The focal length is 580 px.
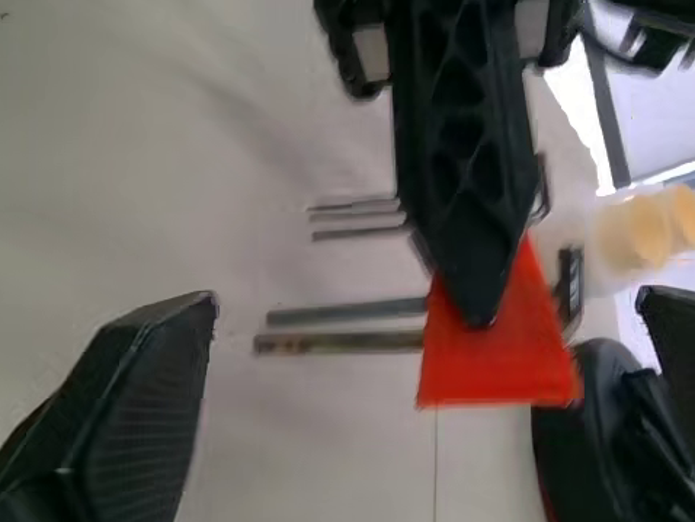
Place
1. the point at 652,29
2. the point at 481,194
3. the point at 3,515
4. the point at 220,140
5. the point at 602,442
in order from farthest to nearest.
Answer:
the point at 602,442 → the point at 220,140 → the point at 652,29 → the point at 481,194 → the point at 3,515

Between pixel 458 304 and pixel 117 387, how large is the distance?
0.066 metres

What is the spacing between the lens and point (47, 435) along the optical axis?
59mm

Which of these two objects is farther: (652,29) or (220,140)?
(220,140)

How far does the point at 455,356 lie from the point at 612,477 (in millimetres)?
298

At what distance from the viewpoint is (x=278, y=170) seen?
260mm

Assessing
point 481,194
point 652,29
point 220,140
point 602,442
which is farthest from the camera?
point 602,442

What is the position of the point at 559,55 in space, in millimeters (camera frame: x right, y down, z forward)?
(51, -49, 139)

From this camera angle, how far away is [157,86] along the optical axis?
8.96 inches

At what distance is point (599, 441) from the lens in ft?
1.153

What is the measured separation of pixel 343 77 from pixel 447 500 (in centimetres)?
24.1

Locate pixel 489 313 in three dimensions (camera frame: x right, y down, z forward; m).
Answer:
(0.027, 0.010, 0.110)

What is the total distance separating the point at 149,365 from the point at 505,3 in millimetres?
98

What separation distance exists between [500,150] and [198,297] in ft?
0.198

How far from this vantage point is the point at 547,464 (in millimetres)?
368

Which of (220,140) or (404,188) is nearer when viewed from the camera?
(404,188)

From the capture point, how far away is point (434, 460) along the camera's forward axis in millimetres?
298

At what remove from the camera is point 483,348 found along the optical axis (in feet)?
0.364

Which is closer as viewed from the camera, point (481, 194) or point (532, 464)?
point (481, 194)

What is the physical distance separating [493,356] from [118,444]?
0.234 ft

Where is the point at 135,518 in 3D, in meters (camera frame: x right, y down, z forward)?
(-0.025, 0.030, 0.066)

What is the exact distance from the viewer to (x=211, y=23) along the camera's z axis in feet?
0.850

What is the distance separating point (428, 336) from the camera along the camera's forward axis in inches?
4.51
